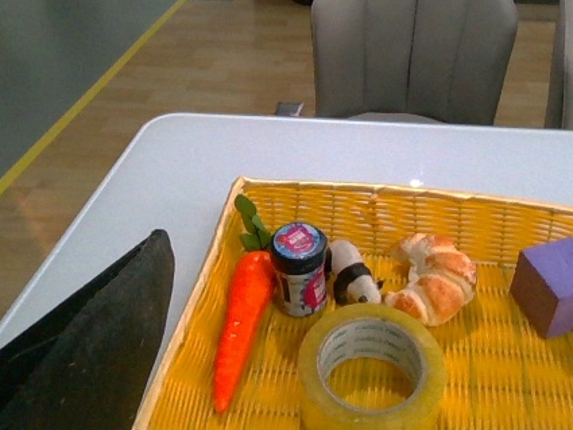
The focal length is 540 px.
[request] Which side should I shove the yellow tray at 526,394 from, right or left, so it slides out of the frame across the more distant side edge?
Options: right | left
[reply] right
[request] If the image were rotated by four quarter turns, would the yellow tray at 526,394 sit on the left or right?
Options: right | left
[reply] right
